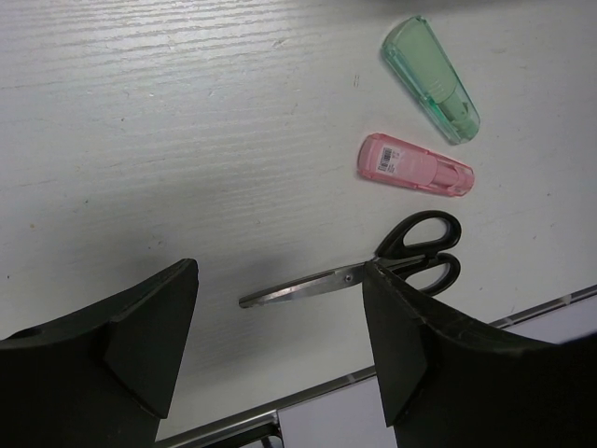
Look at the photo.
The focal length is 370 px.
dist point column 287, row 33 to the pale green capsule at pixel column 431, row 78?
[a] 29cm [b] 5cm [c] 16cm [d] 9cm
d
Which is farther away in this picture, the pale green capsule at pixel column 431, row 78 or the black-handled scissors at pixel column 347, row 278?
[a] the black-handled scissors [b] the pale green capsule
a
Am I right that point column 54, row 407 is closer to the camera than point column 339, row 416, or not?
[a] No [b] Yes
b
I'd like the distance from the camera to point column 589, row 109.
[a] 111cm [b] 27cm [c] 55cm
b
